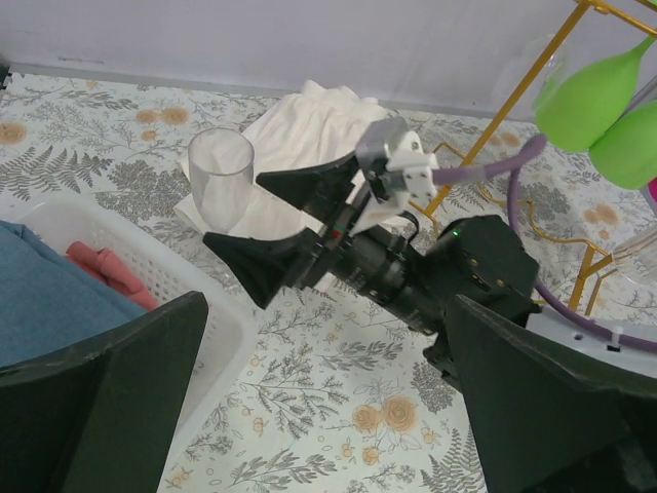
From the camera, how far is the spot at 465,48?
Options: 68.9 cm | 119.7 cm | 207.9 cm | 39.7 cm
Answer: 68.9 cm
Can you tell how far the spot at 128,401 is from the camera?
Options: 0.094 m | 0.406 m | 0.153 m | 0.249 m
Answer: 0.094 m
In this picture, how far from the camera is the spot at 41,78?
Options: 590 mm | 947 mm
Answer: 590 mm
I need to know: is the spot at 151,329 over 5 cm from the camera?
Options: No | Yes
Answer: Yes
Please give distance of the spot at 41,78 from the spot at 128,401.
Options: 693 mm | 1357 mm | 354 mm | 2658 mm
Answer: 693 mm
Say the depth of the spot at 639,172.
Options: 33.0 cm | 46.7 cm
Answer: 46.7 cm
